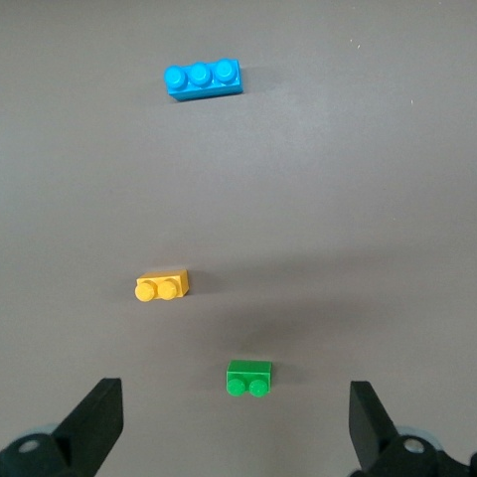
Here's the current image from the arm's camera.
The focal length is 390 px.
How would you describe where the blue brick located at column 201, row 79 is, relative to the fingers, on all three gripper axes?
left: 6.6 centimetres, up: 23.6 centimetres and forward: 33.5 centimetres
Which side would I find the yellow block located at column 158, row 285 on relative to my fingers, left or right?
left
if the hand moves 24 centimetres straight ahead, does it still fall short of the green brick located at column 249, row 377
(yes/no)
yes
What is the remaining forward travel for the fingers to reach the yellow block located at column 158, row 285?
35.6 centimetres
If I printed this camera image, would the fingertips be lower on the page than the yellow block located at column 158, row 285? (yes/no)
yes
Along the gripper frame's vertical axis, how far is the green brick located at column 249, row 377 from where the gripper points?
down: 16.2 centimetres
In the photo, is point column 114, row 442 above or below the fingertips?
below
